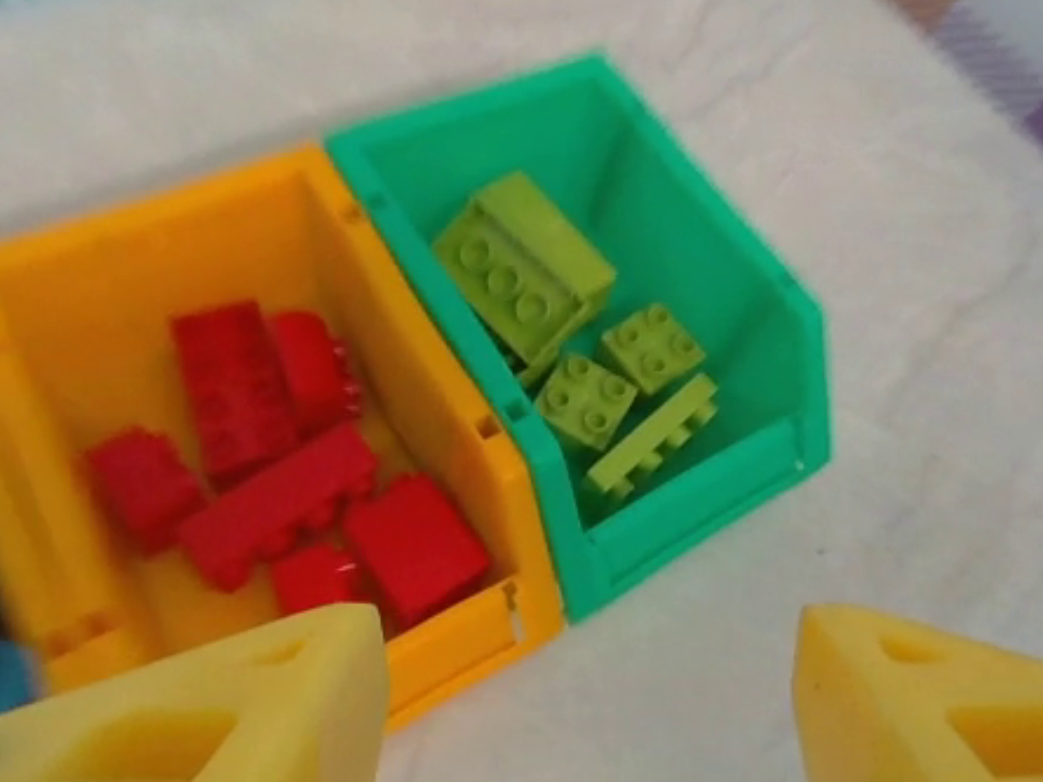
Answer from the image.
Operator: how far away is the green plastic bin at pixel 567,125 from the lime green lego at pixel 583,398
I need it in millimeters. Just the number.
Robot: 110
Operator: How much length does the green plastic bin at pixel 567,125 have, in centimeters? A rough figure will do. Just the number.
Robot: 18
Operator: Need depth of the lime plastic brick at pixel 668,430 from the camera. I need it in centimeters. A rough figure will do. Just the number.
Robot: 34
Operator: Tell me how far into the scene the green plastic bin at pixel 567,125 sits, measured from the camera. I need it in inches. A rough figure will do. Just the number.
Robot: 15
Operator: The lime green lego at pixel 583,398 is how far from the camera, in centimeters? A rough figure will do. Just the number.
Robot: 35
